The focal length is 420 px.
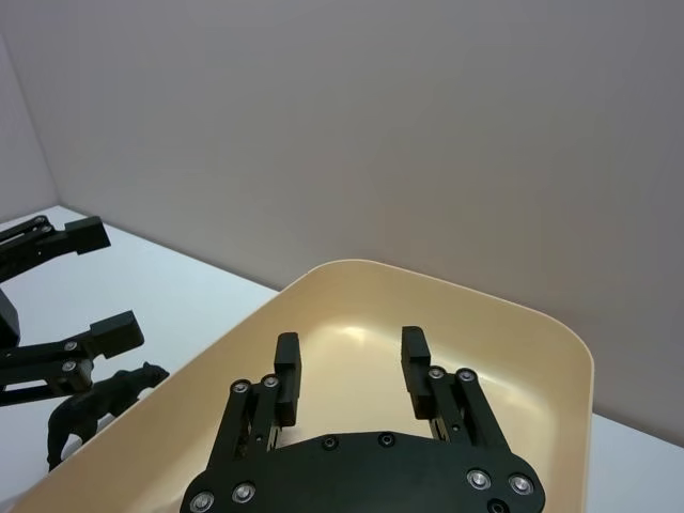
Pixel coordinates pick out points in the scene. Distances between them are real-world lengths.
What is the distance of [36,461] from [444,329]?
348 mm

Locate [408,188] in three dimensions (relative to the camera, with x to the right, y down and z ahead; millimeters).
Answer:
(57, -57, 351)

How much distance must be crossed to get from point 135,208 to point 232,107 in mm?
272

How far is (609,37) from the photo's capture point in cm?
23.6

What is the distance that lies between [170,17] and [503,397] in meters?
0.462

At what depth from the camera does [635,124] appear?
0.249 m

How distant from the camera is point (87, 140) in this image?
57.2cm

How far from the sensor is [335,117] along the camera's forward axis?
1.163 feet

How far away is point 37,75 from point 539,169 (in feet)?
2.064

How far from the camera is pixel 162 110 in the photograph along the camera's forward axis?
0.463 m

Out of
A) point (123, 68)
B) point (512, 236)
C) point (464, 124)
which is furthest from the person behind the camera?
point (123, 68)

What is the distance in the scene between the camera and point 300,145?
0.389 meters

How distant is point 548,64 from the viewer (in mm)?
257

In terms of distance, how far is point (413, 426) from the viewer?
1.124 ft

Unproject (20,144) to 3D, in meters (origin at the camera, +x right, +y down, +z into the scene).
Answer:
(-0.483, -0.170, 0.630)

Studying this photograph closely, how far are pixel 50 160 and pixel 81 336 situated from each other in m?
0.600

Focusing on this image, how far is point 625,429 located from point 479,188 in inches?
9.04

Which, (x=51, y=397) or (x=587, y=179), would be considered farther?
(x=587, y=179)

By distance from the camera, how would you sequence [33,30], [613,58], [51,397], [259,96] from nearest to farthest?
1. [51,397]
2. [613,58]
3. [259,96]
4. [33,30]

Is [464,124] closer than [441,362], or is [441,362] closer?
[464,124]

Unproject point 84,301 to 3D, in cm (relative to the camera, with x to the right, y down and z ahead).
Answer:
(-29.7, 5.2, 48.4)

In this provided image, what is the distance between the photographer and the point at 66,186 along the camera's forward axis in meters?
0.667

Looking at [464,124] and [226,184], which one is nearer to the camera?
[464,124]
